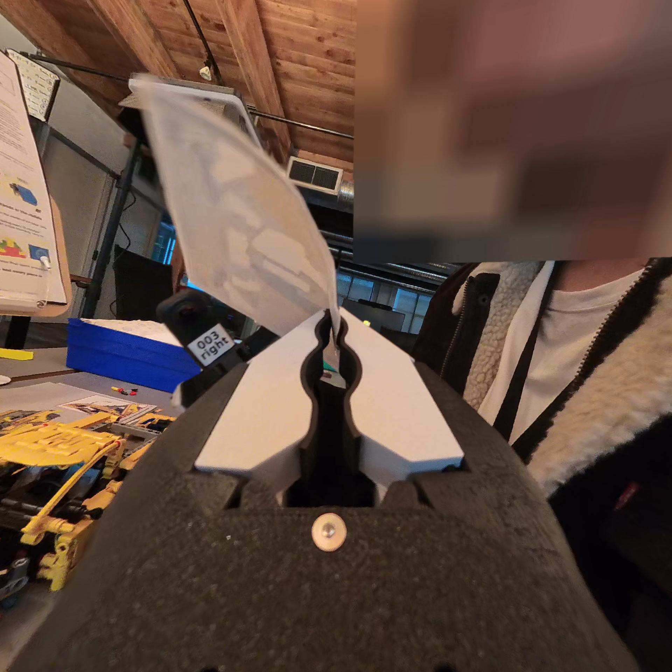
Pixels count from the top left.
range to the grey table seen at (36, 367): 54.4 centimeters
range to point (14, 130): 46.5 centimeters
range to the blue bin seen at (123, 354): 58.1 centimeters
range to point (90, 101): 369.0 centimeters
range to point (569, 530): 14.7 centimeters
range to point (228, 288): 13.0 centimeters
